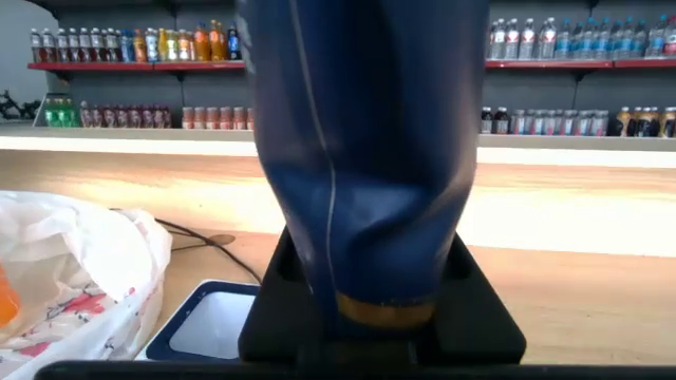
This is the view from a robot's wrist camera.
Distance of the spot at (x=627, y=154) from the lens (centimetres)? 39.3 centimetres
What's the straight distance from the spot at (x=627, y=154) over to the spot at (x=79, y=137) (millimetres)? 726 millimetres
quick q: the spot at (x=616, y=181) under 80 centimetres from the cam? Yep
